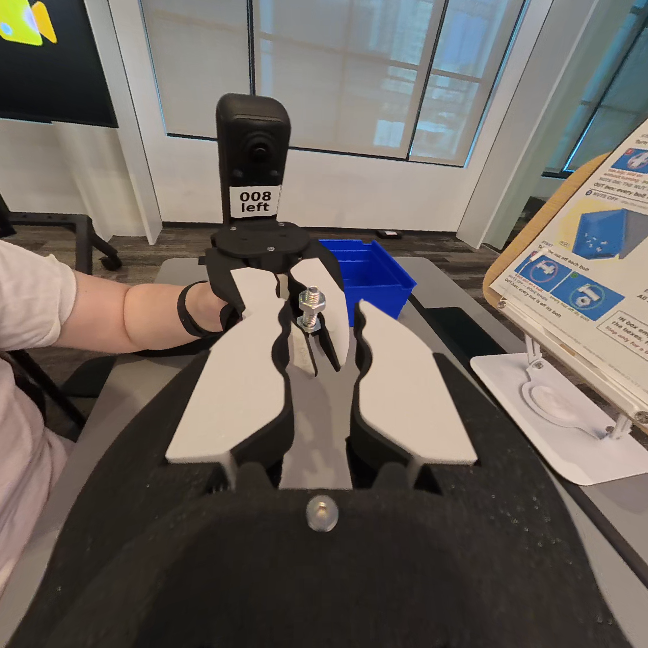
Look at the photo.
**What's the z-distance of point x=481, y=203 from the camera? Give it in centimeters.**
Roughly 308.6 cm.

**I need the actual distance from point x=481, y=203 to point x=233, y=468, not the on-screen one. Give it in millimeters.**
About 3790 mm apart.

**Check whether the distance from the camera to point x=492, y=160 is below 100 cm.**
No.

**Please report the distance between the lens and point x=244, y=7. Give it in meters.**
Close to 1.968 m.

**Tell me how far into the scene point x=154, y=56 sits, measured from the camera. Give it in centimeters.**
The depth is 200.2 cm.

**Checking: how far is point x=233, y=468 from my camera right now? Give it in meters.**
Around 0.062 m.

